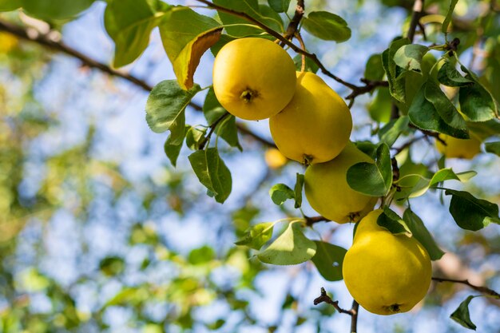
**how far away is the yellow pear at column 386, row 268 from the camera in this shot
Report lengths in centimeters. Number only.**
66.3

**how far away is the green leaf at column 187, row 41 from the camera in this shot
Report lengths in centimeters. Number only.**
67.9

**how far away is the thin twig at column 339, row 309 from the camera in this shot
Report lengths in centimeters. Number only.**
76.0

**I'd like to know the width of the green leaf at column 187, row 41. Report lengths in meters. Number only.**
0.043

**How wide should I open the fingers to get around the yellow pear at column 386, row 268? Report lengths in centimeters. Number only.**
6.6

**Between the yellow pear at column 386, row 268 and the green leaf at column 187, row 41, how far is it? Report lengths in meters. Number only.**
0.233

